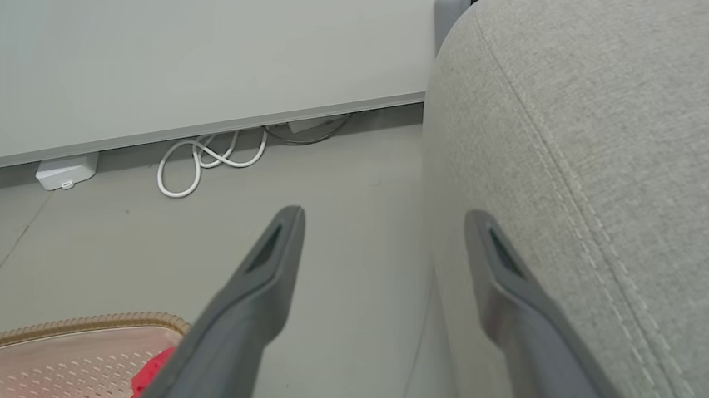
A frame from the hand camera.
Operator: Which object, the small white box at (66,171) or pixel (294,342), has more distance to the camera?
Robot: The more distant is the small white box at (66,171).
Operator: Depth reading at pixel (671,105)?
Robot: Its depth is about 15.5 cm.
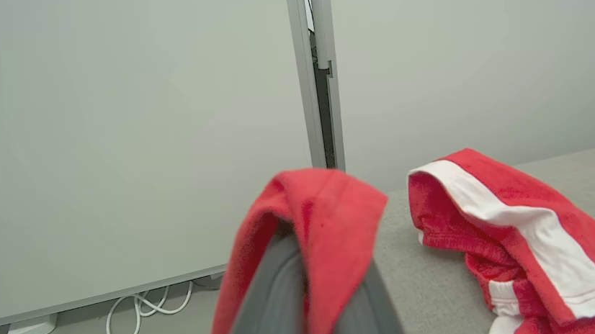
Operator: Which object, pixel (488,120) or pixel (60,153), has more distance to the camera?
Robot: The more distant is pixel (488,120).
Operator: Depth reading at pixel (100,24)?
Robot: Its depth is about 58.4 cm.
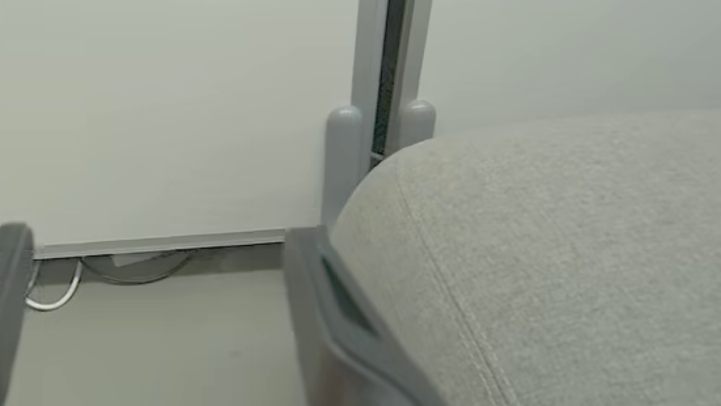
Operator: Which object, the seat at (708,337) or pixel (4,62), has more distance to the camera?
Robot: The more distant is pixel (4,62).
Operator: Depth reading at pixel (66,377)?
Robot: Its depth is about 65.4 cm.
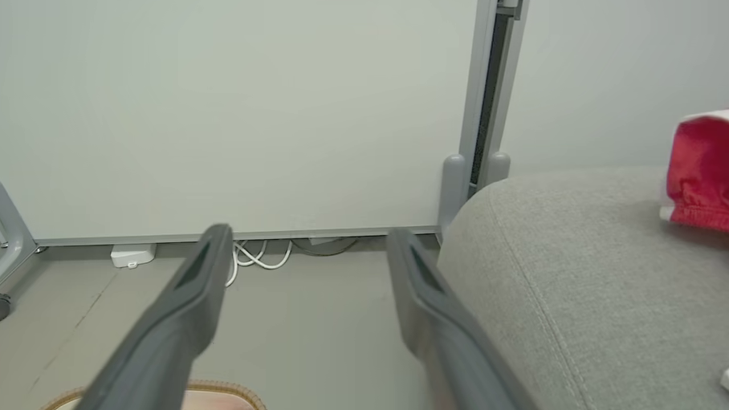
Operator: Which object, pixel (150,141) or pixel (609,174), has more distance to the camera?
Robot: The more distant is pixel (150,141).
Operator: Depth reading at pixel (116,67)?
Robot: Its depth is about 61.7 cm.
